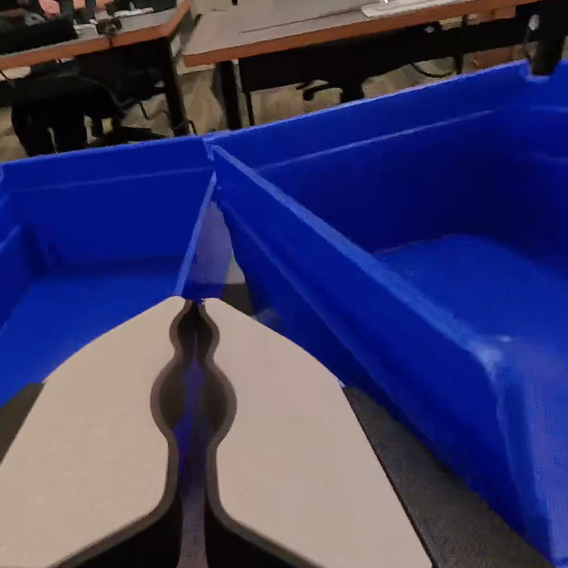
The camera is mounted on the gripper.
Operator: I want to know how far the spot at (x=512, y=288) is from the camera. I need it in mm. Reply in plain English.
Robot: Depth: 319 mm.
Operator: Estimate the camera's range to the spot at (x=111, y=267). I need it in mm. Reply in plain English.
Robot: Depth: 452 mm.
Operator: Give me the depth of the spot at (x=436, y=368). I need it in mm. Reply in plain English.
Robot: Roughly 99 mm from the viewpoint.
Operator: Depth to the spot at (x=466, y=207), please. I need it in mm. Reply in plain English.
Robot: I'd estimate 384 mm.
